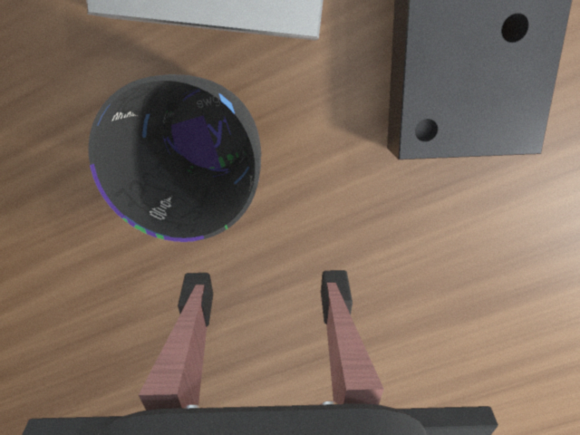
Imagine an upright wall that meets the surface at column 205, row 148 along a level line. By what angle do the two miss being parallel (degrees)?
90

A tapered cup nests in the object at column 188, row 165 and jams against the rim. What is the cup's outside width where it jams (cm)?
5.1

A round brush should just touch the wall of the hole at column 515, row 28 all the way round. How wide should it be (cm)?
1.0

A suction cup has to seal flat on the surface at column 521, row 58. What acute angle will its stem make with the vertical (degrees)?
0

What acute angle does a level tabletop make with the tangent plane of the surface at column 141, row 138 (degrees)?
79

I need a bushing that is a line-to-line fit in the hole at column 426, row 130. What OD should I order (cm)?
0.9

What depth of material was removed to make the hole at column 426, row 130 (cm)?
0.7

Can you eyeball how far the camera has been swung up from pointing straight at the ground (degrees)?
23

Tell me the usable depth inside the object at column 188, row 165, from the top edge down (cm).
5.7

